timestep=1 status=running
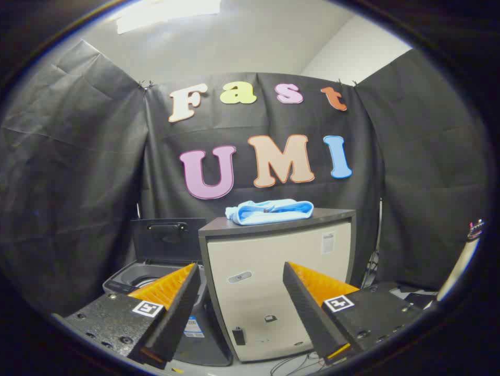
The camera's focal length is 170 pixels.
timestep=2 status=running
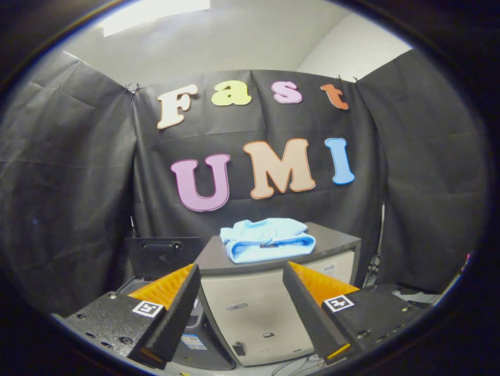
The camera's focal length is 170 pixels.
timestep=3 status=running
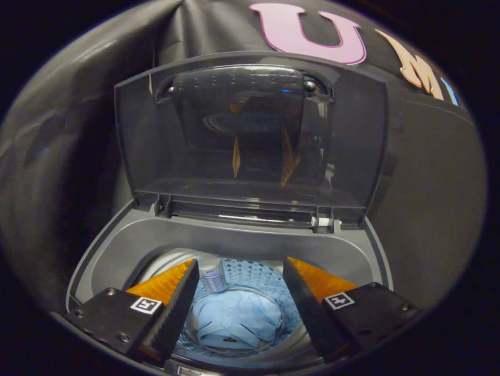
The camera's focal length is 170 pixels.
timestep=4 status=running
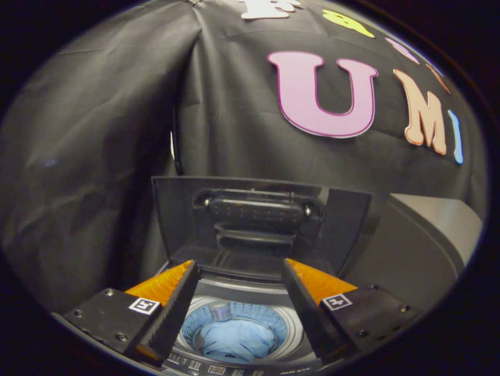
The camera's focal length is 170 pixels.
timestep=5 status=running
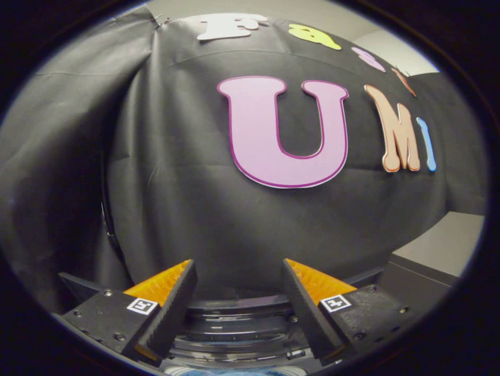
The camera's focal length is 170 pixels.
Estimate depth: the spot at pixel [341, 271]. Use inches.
14.0 inches.
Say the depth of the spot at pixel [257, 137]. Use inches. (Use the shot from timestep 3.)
6.7 inches.
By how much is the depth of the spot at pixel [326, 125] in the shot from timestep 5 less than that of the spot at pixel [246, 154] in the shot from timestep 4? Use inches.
5.1 inches.
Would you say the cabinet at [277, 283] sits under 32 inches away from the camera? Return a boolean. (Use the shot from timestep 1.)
True
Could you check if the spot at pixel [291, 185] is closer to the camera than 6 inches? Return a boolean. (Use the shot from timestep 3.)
False
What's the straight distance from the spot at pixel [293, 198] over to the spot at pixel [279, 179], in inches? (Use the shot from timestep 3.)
1.4 inches.
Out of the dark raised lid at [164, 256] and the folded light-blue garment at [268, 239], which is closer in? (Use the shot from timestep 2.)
The folded light-blue garment.
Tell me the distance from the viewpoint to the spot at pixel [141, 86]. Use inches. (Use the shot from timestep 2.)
34.7 inches.
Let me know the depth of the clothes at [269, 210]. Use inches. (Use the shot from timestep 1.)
16.0 inches.
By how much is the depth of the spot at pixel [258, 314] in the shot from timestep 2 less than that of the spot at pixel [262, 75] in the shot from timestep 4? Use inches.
2.3 inches.
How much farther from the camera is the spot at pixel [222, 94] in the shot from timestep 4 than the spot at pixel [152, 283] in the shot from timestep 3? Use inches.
12.2 inches.
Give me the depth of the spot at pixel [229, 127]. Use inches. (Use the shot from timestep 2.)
33.5 inches.
